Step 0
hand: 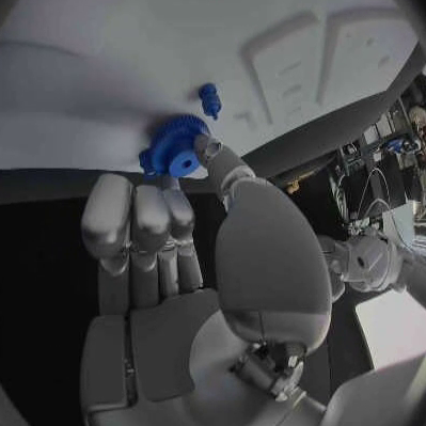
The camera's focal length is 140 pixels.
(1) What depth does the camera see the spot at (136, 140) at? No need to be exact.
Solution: 4 inches
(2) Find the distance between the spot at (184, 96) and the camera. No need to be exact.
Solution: 4 inches
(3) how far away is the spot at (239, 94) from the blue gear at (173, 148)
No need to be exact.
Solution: 3 inches
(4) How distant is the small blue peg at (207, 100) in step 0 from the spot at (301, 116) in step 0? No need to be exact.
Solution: 6 inches
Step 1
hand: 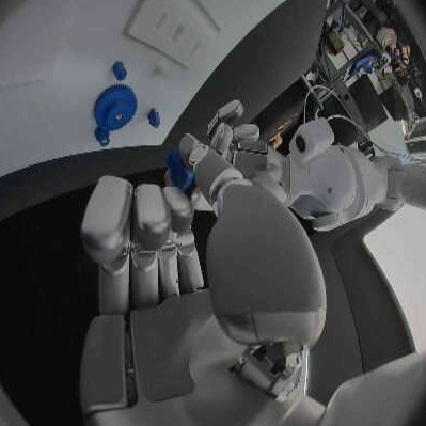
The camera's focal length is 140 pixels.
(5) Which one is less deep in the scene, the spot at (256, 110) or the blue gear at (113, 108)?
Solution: The blue gear at (113, 108)
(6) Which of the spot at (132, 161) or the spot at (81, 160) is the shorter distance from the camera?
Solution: The spot at (81, 160)
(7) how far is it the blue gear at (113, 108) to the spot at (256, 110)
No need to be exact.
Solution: 21 inches
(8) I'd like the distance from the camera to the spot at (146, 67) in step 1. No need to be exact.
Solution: 5 inches
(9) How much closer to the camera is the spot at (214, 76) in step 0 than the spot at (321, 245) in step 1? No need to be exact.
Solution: 80 inches
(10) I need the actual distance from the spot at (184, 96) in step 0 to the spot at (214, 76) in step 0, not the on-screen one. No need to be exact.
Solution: 1 inch
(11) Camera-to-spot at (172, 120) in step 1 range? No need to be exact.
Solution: 11 inches
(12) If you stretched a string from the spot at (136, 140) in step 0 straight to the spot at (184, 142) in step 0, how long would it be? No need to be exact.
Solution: 2 inches
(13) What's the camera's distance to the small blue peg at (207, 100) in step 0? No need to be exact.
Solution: 3 inches
